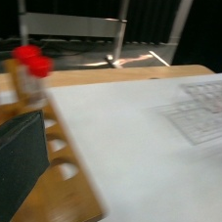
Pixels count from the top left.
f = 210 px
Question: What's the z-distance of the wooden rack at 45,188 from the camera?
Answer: It's 6.1 in away.

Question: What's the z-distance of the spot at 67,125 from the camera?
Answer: It's 13.2 in away.

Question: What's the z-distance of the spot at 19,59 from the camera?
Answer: It's 8.4 in away.

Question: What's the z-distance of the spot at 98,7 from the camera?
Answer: It's 80.6 in away.

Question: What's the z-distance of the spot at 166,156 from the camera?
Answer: It's 12.3 in away.

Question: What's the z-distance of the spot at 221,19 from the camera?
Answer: It's 51.1 in away.

